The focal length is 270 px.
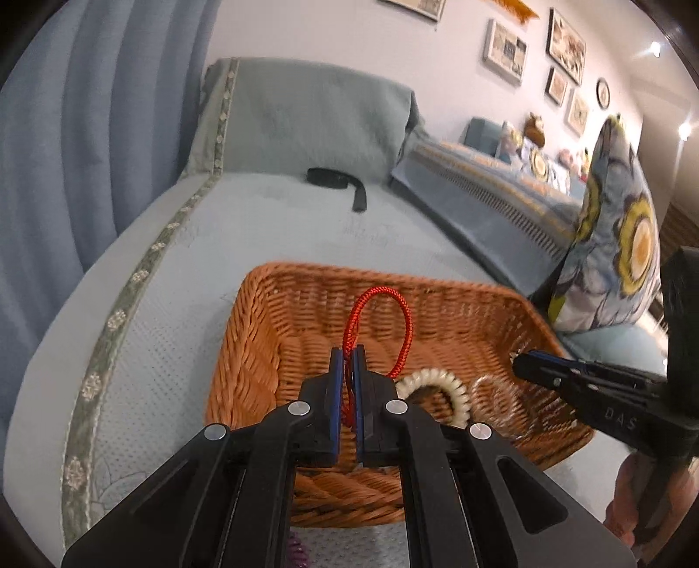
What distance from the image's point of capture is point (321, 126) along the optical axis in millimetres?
806

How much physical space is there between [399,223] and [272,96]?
2.109ft

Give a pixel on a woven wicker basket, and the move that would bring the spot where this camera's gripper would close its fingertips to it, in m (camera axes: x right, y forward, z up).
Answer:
(305, 269), offset (-0.036, 0.093, 0.051)

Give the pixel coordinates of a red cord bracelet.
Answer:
(385, 315)

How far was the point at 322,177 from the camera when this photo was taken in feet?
2.537

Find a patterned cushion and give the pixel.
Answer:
(612, 244)

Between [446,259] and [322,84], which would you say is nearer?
[446,259]

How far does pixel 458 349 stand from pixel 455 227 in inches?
17.48

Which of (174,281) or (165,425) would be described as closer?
(165,425)

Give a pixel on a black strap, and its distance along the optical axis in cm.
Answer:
(336, 179), 79.6 cm

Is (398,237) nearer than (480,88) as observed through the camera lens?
Yes

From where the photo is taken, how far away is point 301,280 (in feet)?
0.735

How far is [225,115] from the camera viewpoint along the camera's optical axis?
69.8 centimetres

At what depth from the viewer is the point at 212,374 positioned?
7.50 inches

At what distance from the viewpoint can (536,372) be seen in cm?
13.8

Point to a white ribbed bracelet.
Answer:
[437,380]

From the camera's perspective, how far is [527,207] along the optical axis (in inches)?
17.88

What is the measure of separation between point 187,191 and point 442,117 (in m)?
1.142

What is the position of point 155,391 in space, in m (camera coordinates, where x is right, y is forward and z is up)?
(-0.155, 0.162, -0.082)

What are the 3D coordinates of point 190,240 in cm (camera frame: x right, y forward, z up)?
(-24.6, 36.0, 7.6)

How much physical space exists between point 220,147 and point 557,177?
1.589 metres

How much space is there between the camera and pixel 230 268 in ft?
1.031
